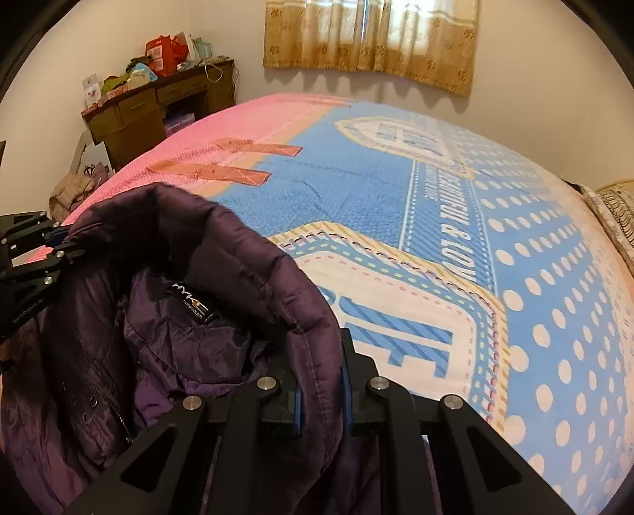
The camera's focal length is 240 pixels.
Weighing the point at [483, 108] against the point at [503, 239] for camera distance, the nearer is the point at [503, 239].
The point at [455, 283] has a depth from the camera of twenty-two centimetres.
Depth-wise, the point at [453, 358] exceeds the point at [138, 414] by six centimetres.
The distance from the point at [360, 347] to the point at [483, 108] is one hundred seventy-nine centimetres.
The point at [121, 256] lies at roughly fifteen centimetres from the camera.
The Euclidean distance from the point at [138, 414] to the point at [121, 256] measures twelve centimetres.
